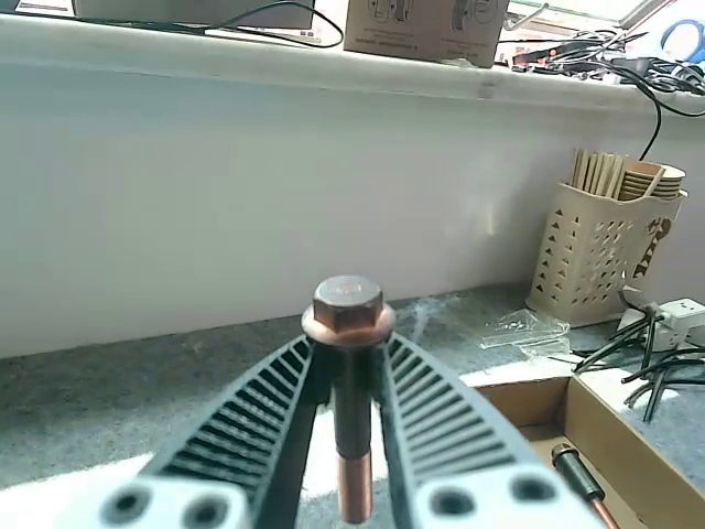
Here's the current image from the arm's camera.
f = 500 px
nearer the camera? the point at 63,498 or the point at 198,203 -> The point at 63,498.
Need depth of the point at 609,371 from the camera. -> ~505 millimeters.
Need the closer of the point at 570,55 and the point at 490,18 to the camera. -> The point at 490,18.
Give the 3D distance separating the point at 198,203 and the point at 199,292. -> ~89 millimeters.
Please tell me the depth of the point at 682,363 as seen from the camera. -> ~513 millimeters.
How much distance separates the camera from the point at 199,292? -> ~477 millimeters.
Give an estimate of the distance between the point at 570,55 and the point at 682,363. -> ~420 millimeters.
